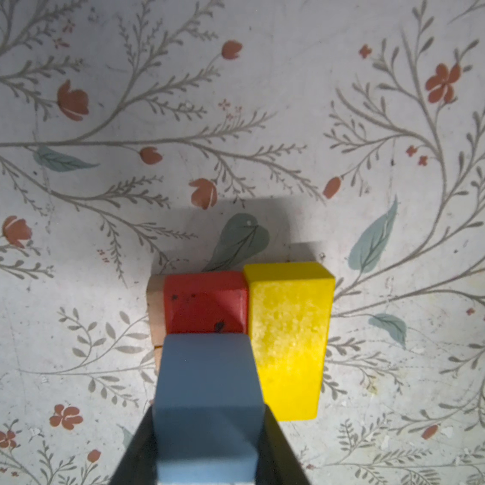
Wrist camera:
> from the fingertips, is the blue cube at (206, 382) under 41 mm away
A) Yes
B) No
A) Yes
